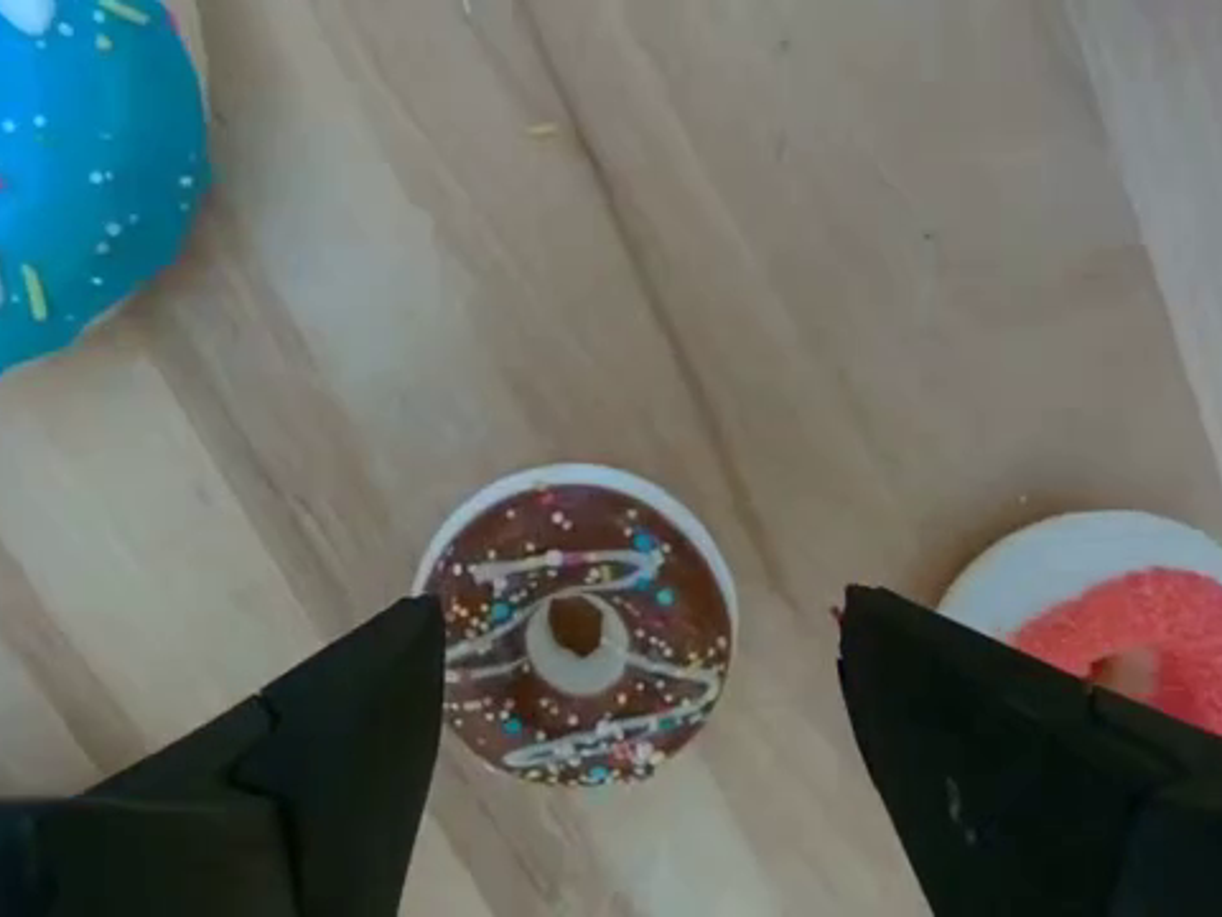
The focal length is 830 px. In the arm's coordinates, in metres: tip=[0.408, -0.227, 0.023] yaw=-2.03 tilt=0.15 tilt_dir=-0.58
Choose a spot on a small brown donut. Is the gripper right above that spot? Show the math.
Small brown donut: pixel (579, 625)
Spot straight below the gripper: (631, 597)
Gap right in the image: about -0.007 m
Gap up in the image: about -0.006 m
Image right, in the arm's axes = (cos(yaw), sin(yaw)) = (cos(-2.03), sin(-2.03)) = (-0.443, -0.896)
Image up, in the arm's axes = (-sin(yaw), cos(yaw)) = (0.896, -0.443)
Move = gap right * image right + gap up * image up = -0.007 * (-0.443, -0.896) + (-0.006) * (0.896, -0.443) = (-0.002, 0.009) m
New position = tip + move = (0.408, -0.227) + (-0.002, 0.009) = (0.406, -0.218) m
Length of the move = sqrt((-0.002)^2 + 0.009^2) = 0.009 m
Lined up (within 0.02 m)? 0.009 < 0.02, so yes
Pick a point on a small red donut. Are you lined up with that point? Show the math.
Small red donut: pixel (1151, 640)
Spot straight below the gripper: (631, 597)
Gap right in the image: about 0.072 m
Gap up in the image: about -0.006 m
Image right, in the arm's axes = (cos(yaw), sin(yaw)) = (cos(-2.03), sin(-2.03)) = (-0.443, -0.896)
Image up, in the arm's axes = (-sin(yaw), cos(yaw)) = (0.896, -0.443)
Move = gap right * image right + gap up * image up = 0.072 * (-0.443, -0.896) + (-0.006) * (0.896, -0.443) = (-0.037, -0.062) m
New position = tip + move = (0.408, -0.227) + (-0.037, -0.062) = (0.371, -0.289) m
Length of the move = sqrt((-0.037)^2 + (-0.062)^2) = 0.072 m
Lined up (within 0.02 m)? 0.072 >= 0.02, so no
